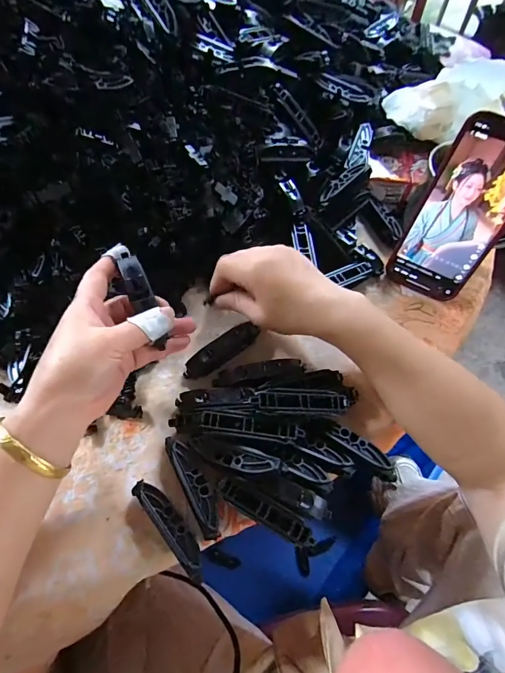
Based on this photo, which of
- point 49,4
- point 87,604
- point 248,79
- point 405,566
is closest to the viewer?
point 87,604

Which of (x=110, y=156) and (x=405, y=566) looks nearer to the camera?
(x=110, y=156)

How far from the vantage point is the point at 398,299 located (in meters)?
0.41

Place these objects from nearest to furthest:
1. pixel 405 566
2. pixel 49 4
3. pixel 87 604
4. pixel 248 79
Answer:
pixel 87 604 → pixel 49 4 → pixel 248 79 → pixel 405 566

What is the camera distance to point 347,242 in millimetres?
425

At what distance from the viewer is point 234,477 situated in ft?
0.95

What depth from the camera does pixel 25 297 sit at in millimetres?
336

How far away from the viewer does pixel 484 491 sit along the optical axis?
12.60 inches

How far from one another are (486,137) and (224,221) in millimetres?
228

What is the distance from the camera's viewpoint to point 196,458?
300mm

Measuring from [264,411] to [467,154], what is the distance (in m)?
0.28

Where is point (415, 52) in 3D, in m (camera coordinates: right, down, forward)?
(0.236, -0.411, 0.585)

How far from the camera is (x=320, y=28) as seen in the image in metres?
0.50

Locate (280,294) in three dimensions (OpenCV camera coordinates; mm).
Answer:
(22, -33, 312)

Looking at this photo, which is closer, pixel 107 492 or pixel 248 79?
pixel 107 492

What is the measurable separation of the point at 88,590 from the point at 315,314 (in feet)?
0.85

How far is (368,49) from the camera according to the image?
20.53 inches

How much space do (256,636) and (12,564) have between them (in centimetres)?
36.3

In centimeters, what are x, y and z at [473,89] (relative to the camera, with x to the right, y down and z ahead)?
(24.8, -27.7, 45.3)

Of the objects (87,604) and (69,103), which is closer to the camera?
(87,604)

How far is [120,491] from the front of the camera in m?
0.30

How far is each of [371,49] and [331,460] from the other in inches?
20.68

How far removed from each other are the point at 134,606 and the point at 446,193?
1.785ft
